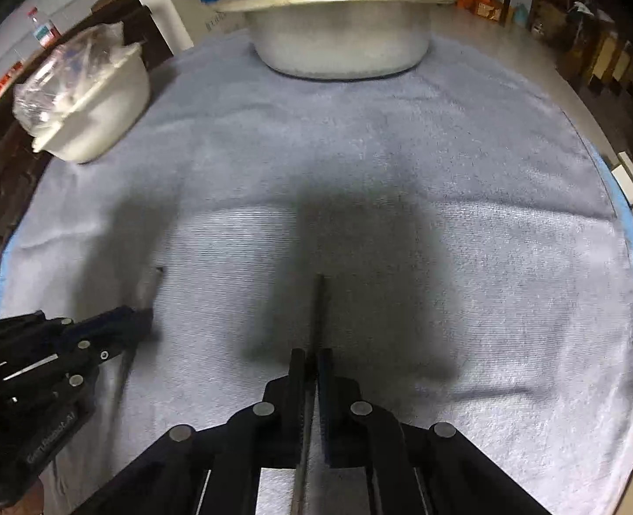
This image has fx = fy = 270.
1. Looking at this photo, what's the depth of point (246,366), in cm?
Approximately 12.5 centimeters.
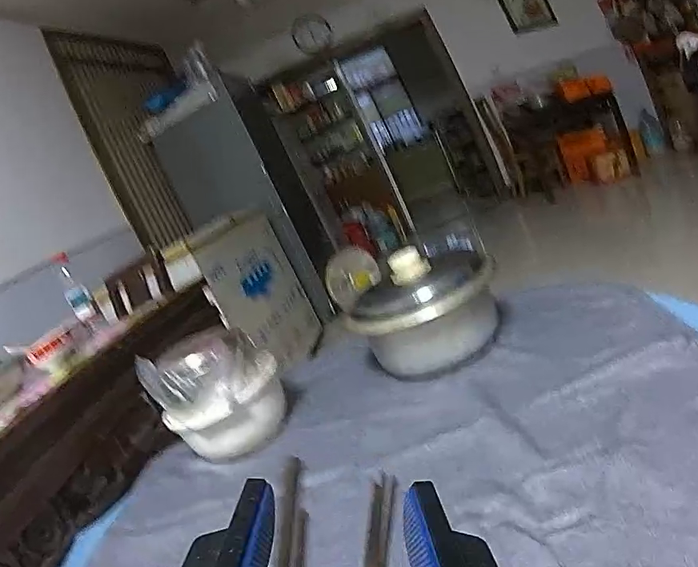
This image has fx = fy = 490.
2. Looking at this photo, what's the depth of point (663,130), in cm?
Approximately 396.9 centimeters.
